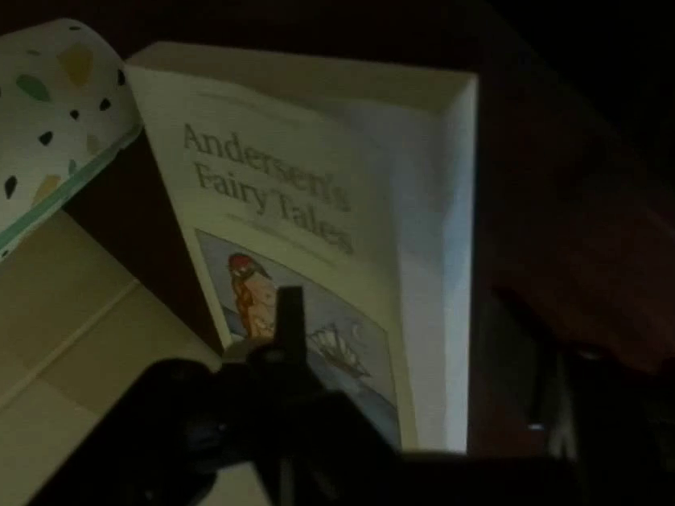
Tell which is farther away: the surface at (247,84) or the surface at (9,84). Use a full sentence. Of the surface at (247,84) and the surface at (9,84), the one with the larger depth is the surface at (9,84).
Could you estimate how far the surface at (418,56) is from the camera? Use a full sentence. The z-distance from the camera to the surface at (418,56) is 16.6 centimeters.
Tell me how far into the scene the surface at (524,143) sits, measured from the camera. Use a full sentence. Seen from the camera, the surface at (524,143) lies at a depth of 16.5 centimeters.
